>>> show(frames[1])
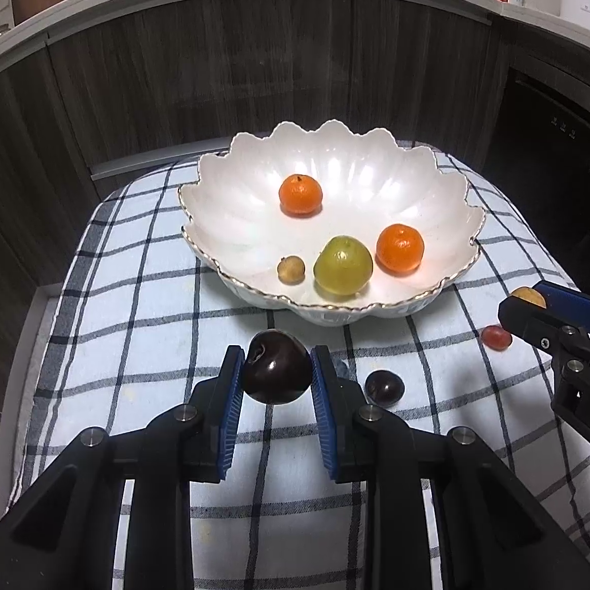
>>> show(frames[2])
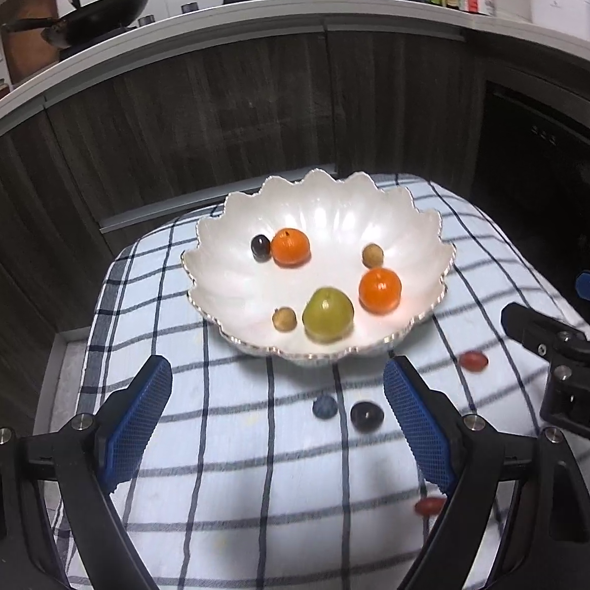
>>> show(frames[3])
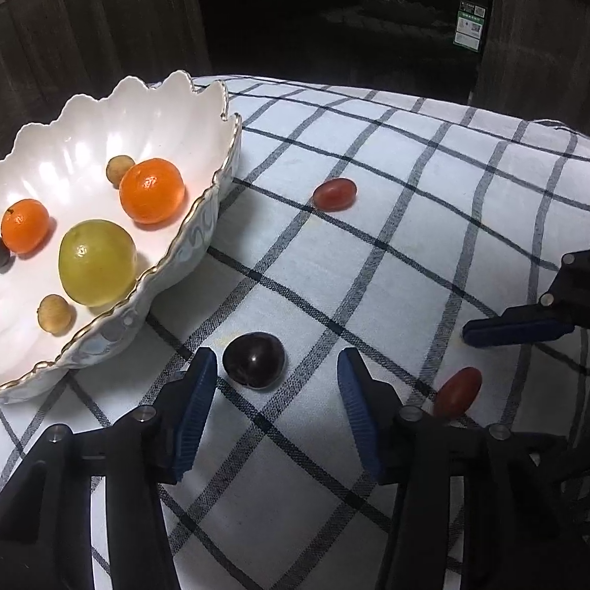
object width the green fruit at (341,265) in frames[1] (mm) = 44
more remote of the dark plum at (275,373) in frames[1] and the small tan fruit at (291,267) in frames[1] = small tan fruit
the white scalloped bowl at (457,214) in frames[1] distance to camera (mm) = 267
